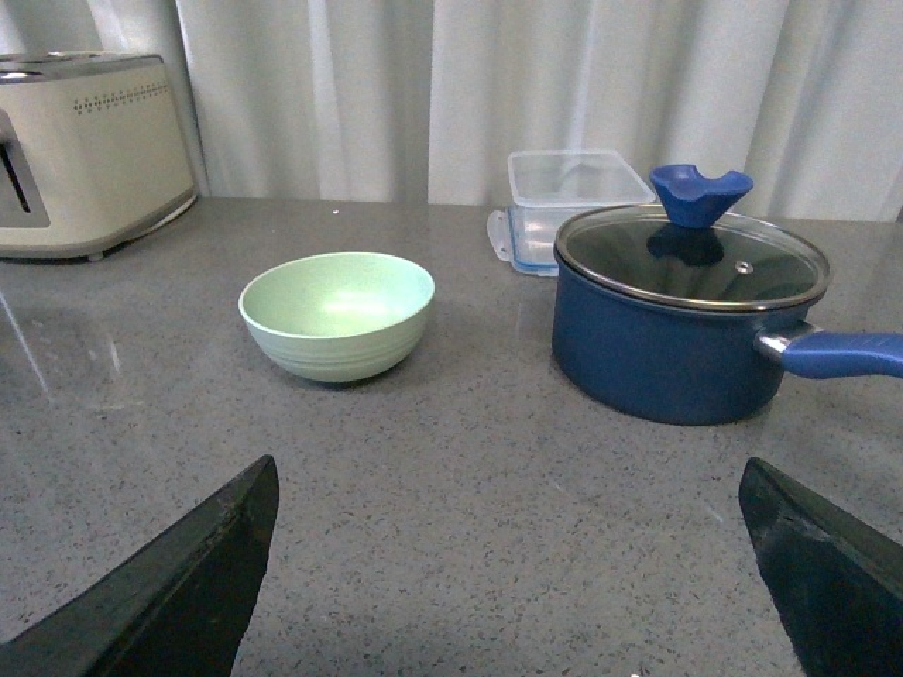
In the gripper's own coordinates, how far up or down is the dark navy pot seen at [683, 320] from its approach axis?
Down 7.2 cm
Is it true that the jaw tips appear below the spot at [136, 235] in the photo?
Yes
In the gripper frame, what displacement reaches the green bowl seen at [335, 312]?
Left 10.2 cm, then down 13.0 cm, then forward 32.1 cm
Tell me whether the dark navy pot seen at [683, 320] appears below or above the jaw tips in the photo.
Above
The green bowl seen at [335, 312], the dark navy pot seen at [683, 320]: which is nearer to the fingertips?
The dark navy pot
